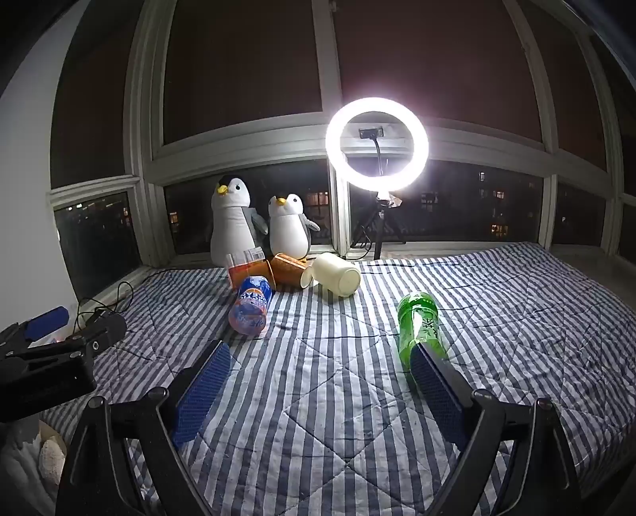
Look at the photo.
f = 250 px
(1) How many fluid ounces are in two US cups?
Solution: 16 fluid ounces
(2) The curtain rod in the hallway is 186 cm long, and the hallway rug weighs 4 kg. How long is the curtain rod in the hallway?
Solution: The curtain rod in the hallway is 186 cm long.
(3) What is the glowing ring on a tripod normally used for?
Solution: Lighting for photos or video
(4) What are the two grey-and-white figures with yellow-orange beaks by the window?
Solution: They are two penguin plush toys.
(5) Estimate depth: point 470,118. In millimeters, please.
Solution: 582 mm.
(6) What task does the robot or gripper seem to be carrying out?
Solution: It seems to be picking up or tidying bottles and cups lying on a padded surface.
(7) Point 451,280 — depth? In millimeters, please.
Solution: 531 mm.
